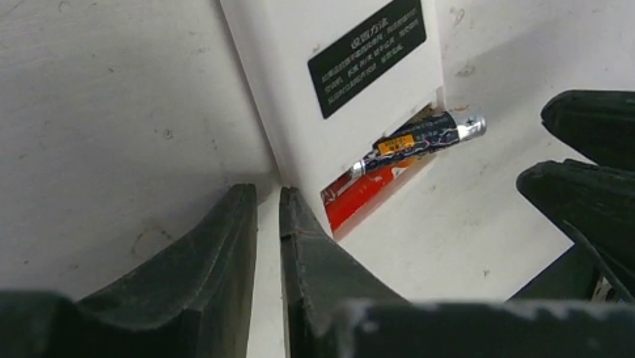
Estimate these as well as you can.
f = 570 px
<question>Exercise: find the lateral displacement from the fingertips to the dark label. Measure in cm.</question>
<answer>2.4 centimetres to the right</answer>
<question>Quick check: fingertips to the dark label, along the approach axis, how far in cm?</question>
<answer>1.8 centimetres</answer>
